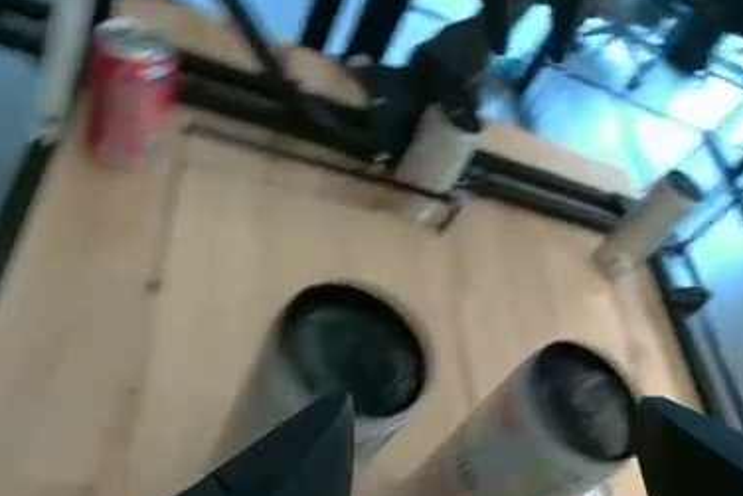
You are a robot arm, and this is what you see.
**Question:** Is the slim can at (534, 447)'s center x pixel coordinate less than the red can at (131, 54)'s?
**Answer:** no

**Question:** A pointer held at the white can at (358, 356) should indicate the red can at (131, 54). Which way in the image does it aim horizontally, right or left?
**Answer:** left

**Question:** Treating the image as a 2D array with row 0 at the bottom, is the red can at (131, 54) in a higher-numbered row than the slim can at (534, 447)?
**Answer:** yes

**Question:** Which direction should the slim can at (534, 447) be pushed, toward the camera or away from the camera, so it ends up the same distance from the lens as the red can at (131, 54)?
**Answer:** away from the camera

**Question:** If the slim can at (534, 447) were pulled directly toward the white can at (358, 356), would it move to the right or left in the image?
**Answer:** left

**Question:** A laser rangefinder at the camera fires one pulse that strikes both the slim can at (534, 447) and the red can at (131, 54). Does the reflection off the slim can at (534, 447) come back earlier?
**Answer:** yes

